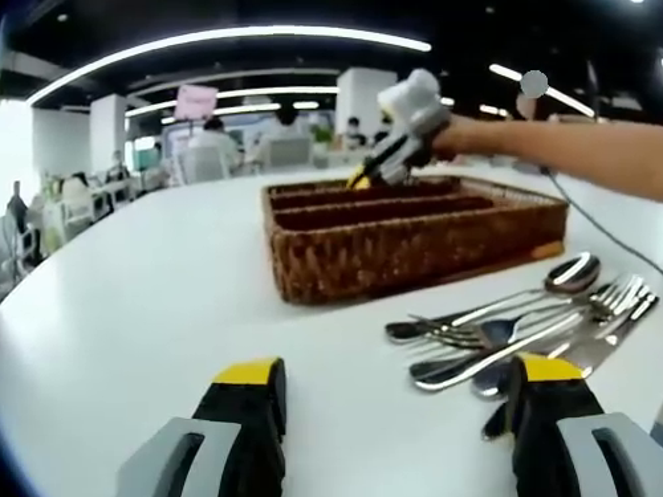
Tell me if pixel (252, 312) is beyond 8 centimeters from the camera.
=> yes
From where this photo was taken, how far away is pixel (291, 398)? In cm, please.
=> 11.7 centimeters
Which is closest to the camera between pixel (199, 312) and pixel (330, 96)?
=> pixel (199, 312)
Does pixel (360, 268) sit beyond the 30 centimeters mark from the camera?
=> no
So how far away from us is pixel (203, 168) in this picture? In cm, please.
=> 193.5 centimeters
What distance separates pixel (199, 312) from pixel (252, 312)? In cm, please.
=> 4.3 centimeters
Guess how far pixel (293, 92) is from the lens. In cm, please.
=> 406.1 centimeters
